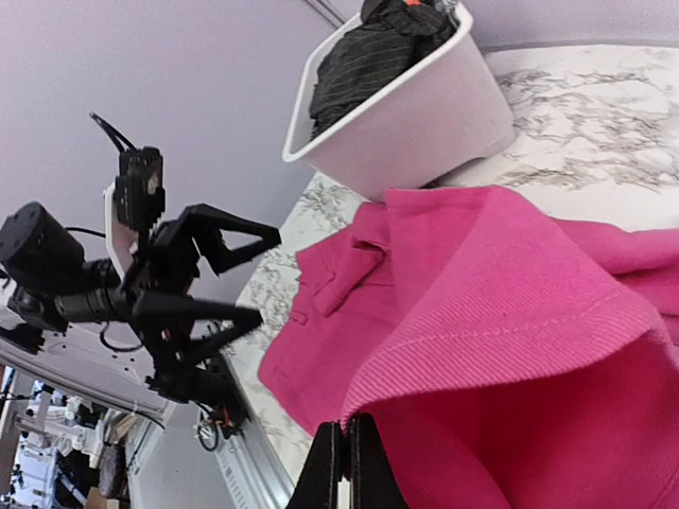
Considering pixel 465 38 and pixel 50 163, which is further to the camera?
pixel 50 163

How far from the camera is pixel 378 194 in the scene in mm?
480

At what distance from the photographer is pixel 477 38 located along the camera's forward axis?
52.7cm

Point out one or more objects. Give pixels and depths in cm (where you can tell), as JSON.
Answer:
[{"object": "fabric", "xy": [366, 390]}, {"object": "black pinstriped shirt", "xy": [361, 58], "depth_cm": 38.5}]

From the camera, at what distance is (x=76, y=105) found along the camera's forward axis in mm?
530

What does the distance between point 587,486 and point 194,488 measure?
63.4 cm

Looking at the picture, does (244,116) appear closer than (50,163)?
No

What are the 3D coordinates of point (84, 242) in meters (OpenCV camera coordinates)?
(-0.480, -0.019, 0.604)

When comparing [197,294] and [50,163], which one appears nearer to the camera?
[50,163]

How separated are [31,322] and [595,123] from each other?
25.26 inches

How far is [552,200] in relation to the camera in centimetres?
32.8

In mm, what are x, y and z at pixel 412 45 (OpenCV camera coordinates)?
(92, -233, 360)

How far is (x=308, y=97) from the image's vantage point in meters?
0.535

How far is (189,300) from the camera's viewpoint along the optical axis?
8.56 inches

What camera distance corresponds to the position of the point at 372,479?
0.065 meters

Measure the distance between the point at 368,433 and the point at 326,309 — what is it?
1.369 ft

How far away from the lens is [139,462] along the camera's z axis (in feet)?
2.565

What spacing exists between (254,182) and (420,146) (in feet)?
1.437
